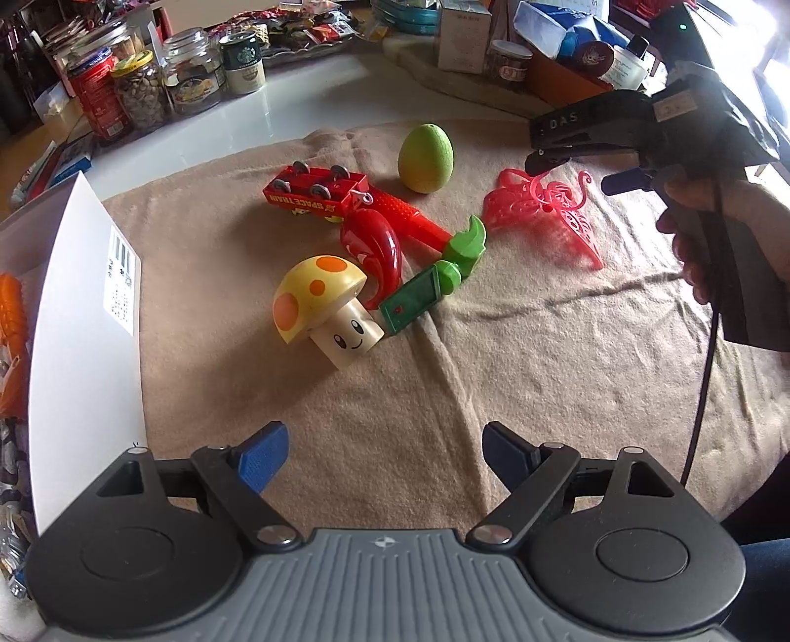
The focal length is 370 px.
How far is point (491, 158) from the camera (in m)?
0.35
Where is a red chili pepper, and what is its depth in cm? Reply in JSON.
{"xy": [369, 237], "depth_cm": 25.6}
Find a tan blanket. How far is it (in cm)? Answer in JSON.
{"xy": [585, 359], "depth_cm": 25.8}
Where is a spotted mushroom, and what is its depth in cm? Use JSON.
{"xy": [316, 304], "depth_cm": 20.3}
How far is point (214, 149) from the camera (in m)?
0.36
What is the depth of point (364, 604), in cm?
4.5
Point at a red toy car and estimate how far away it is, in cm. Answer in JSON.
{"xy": [335, 190], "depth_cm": 26.5}
